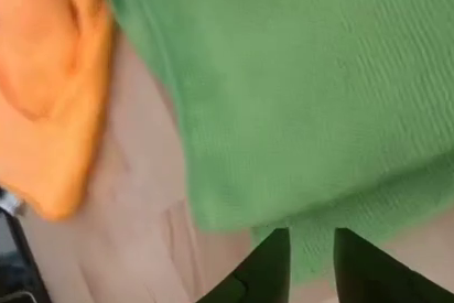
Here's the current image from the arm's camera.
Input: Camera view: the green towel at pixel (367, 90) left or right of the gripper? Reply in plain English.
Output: I'd say right.
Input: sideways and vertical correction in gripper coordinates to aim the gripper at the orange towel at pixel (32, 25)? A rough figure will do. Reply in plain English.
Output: The alignment correction needed for the orange towel at pixel (32, 25) in the gripper frame is 15 cm left and 7 cm up.
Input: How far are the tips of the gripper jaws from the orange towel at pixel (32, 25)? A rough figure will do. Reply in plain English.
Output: I estimate 21 cm.
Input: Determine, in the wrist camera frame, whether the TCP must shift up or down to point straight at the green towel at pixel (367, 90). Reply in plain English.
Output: Up.
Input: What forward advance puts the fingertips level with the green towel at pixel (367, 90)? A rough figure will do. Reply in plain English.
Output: The green towel at pixel (367, 90) is 4 cm ahead.
